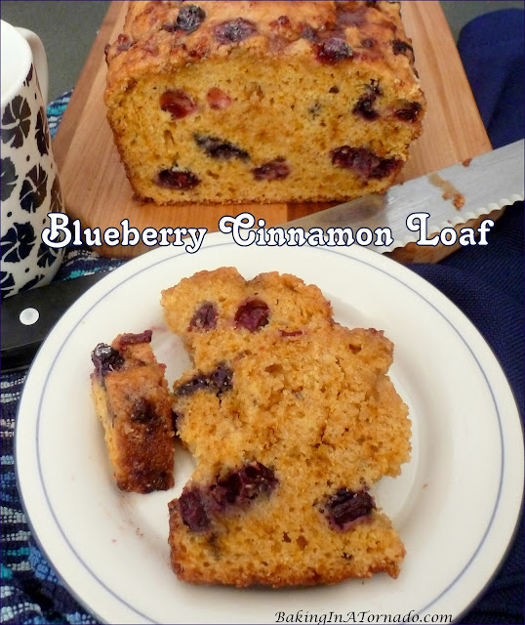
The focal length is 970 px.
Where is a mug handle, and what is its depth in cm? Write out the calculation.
Pixel: (38, 60)
Endpoints: (26, 28), (46, 104)
Span in the image = sqrt((46 - 26)**2 + (104 - 28)**2) = 79 px
Physical span ~ 3.2 cm
Distance = focal length * physical span / span in the image = 970 * 3.2 / 79 = 39.3 cm
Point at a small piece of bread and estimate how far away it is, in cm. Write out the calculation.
Pixel: (134, 412)
Endpoints: (120, 334), (149, 490)
Span in the image = sqrt((149 - 120)**2 + (490 - 334)**2) = 159 px
Physical span ~ 5.3 cm
Distance = focal length * physical span / span in the image = 970 * 5.3 / 159 = 32.3 cm
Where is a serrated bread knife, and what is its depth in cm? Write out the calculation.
Pixel: (431, 198)
Endpoints: (283, 226), (523, 173)
Span in the image = sqrt((523 - 283)**2 + (226 - 173)**2) = 246 px
Physical span ~ 10.7 cm
Distance = focal length * physical span / span in the image = 970 * 10.7 / 246 = 42.2 cm
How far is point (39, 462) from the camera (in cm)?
32.1
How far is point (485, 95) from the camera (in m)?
0.510
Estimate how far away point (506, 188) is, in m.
0.424
